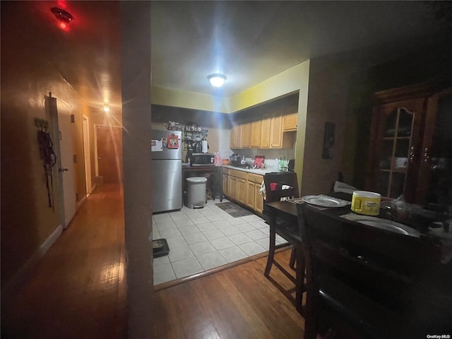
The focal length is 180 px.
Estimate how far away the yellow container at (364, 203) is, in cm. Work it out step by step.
Endpoints: (351, 203), (380, 203)
Actual size ≈ 18.5 cm
Size in pixels = 380 − 351 = 29 px
Depth = focal length × actual size / size in pixels = 180 × 18.5 / 29 = 114.8 cm
